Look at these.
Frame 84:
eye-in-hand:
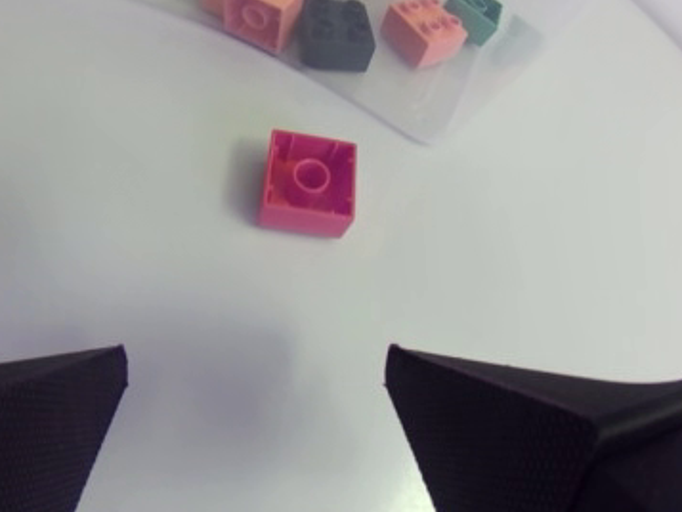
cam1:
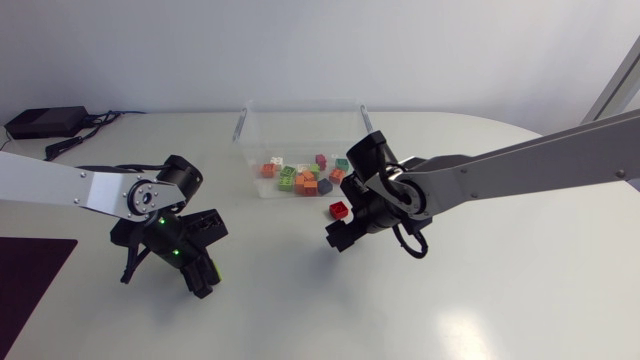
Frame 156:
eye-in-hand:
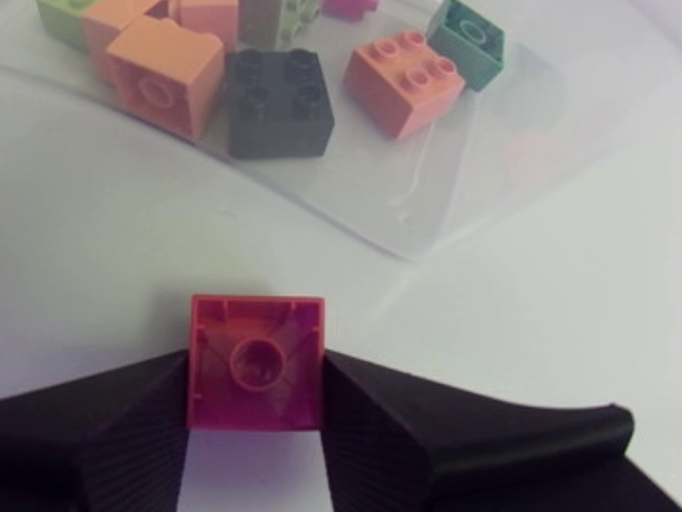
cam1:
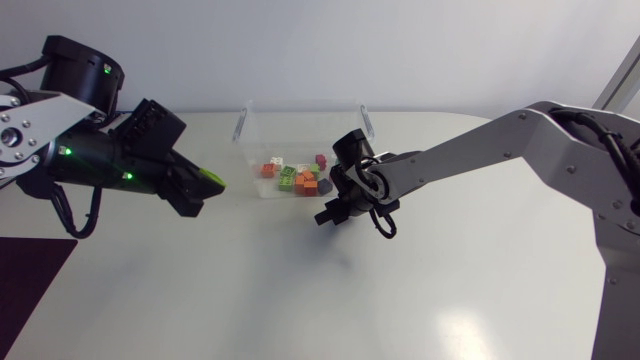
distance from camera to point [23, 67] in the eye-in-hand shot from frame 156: 12.8 centimeters
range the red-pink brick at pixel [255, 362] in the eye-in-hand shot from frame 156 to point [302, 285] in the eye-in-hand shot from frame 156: 3.8 centimeters
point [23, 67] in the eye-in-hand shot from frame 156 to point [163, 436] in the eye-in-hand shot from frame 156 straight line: 15.6 centimeters
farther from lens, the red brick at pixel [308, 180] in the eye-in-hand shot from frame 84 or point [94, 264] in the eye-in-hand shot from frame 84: The red brick at pixel [308, 180] in the eye-in-hand shot from frame 84
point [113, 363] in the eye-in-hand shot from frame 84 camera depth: 9.2 centimeters
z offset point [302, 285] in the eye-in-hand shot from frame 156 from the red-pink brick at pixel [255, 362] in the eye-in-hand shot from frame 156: 3.4 centimeters
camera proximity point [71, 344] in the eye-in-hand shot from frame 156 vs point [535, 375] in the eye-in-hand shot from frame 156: Point [71, 344] in the eye-in-hand shot from frame 156
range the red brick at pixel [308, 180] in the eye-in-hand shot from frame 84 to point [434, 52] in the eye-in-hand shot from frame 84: 7.0 centimeters
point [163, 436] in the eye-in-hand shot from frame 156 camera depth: 6.9 centimeters
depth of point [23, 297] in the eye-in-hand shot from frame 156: 10.4 centimeters
